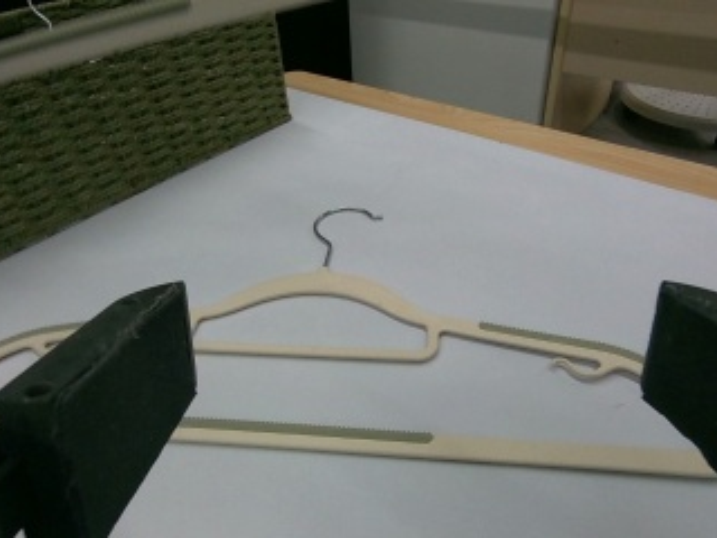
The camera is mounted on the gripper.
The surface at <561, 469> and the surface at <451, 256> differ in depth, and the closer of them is the surface at <561, 469>.
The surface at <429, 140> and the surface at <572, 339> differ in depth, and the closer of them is the surface at <572, 339>.
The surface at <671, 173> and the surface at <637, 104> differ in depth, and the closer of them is the surface at <671, 173>.
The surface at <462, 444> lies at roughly 22 centimeters from the camera.
